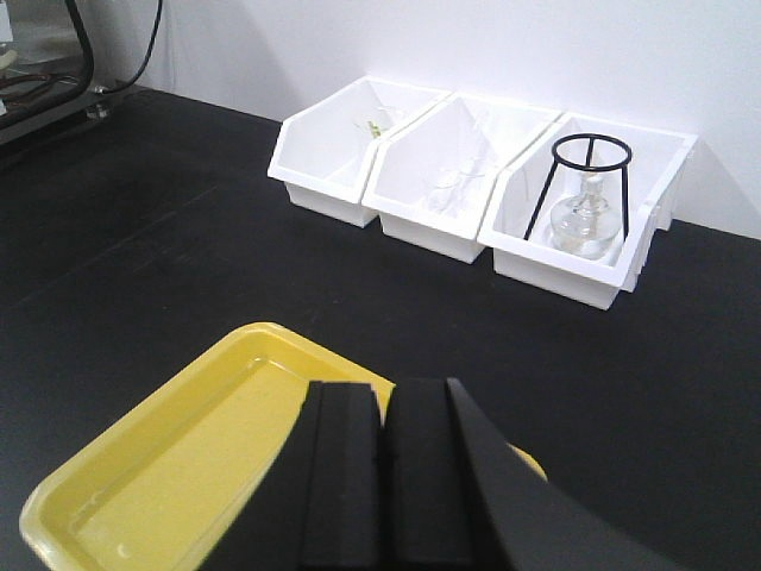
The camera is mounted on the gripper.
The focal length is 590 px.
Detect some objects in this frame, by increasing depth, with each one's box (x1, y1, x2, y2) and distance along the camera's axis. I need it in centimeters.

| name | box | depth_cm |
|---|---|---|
| yellow tray | [20, 324, 394, 571] | 48.9 |
| clear glass flask | [551, 172, 622, 259] | 66.7 |
| white plastic bin | [478, 114, 696, 309] | 69.1 |
| white plastic bin | [363, 93, 560, 263] | 80.7 |
| white plastic bin | [268, 76, 451, 227] | 84.6 |

